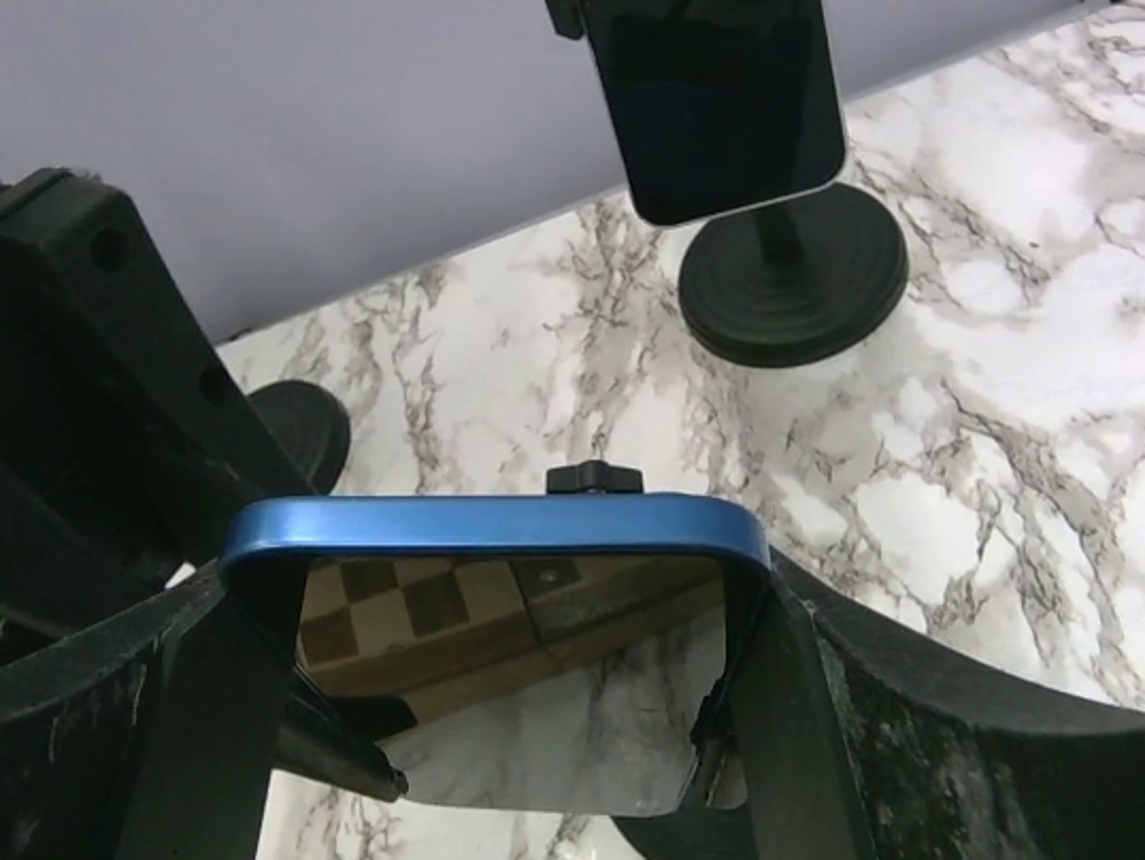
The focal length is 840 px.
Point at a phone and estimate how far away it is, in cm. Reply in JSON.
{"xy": [703, 9], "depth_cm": 25.1}
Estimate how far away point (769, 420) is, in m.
0.389
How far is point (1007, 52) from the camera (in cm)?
45.2
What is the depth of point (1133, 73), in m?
0.410
